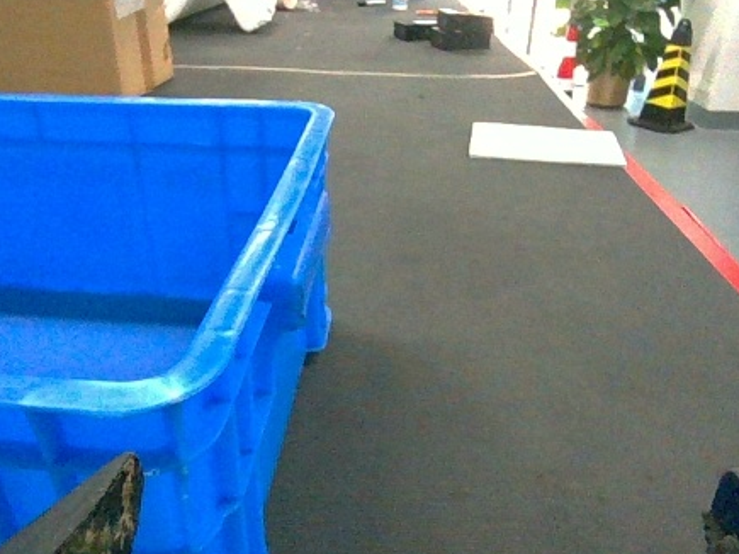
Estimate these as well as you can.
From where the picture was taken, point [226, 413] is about 24 centimeters away.
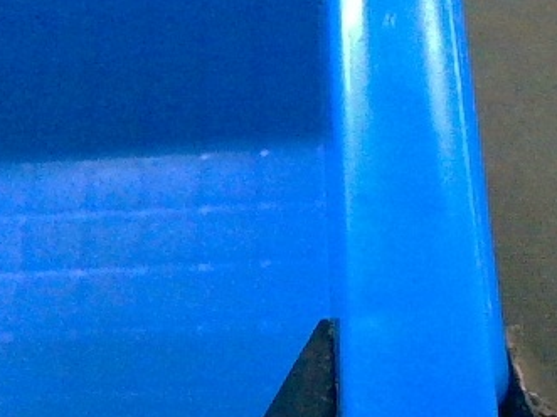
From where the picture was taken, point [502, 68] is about 46 centimeters away.
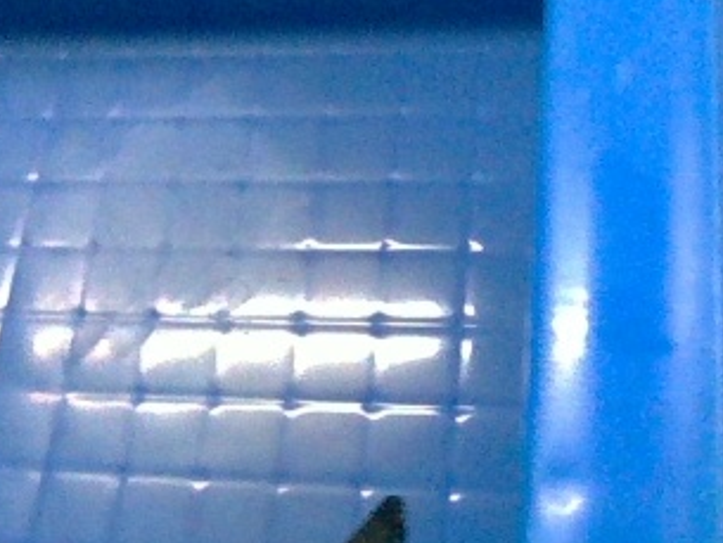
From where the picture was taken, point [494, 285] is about 24 centimeters away.
